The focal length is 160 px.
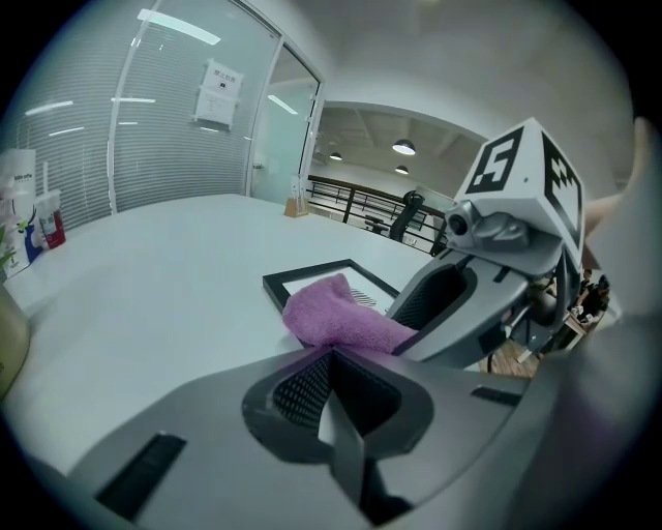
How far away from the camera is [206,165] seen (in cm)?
91.3

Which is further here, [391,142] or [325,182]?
[391,142]

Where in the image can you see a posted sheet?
(217,91)

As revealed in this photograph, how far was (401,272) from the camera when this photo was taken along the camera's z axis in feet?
0.972

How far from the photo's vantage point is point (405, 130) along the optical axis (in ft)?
9.614

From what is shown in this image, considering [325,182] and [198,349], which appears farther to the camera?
[325,182]

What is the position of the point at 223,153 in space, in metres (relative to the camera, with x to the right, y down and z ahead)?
(-0.902, -0.957, 1.000)

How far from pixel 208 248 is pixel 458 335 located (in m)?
0.318

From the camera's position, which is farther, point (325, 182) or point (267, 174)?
point (325, 182)

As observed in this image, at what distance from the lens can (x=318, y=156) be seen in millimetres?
4101

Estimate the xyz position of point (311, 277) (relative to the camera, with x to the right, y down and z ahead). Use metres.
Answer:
(-0.024, 0.015, 0.200)

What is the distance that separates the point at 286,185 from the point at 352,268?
7.766 ft

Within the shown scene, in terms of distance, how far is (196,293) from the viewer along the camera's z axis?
0.138m

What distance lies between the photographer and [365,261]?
0.305 metres

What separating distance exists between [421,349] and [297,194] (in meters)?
0.530

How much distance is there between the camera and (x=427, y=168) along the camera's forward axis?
11.546 ft

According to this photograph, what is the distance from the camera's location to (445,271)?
11.3 centimetres

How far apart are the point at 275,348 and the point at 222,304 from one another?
74mm
